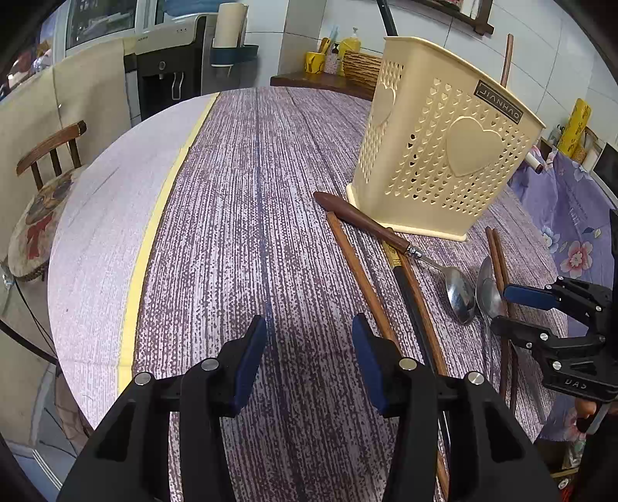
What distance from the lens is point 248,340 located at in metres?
0.098

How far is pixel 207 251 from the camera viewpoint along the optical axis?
0.156 metres

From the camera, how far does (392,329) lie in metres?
0.142

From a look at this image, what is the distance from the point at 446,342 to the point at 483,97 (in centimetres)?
17.2

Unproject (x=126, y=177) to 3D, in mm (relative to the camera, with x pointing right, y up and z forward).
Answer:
(-205, 92, 195)

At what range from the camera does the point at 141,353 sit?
0.342 ft

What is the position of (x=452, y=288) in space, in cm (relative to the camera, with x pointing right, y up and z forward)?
(11.0, -2.3, 15.8)

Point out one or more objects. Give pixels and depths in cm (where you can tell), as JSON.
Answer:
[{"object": "wooden chair", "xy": [43, 201]}, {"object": "purple striped tablecloth", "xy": [240, 216], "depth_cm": 18.2}, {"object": "cream utensil holder", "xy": [444, 155], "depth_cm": 13.8}, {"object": "chopstick", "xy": [507, 58]}]

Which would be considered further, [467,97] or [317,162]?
[317,162]

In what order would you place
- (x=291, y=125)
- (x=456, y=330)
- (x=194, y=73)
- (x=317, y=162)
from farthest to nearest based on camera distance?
1. (x=194, y=73)
2. (x=291, y=125)
3. (x=317, y=162)
4. (x=456, y=330)

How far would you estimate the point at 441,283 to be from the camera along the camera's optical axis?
17.4 centimetres

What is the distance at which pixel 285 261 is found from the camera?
16.2 centimetres

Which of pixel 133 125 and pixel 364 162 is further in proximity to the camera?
pixel 133 125

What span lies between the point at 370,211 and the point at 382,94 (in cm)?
9.6

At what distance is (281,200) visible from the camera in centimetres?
20.1

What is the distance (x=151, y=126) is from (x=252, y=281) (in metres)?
0.345

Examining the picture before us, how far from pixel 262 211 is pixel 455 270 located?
167 mm

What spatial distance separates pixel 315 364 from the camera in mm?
122
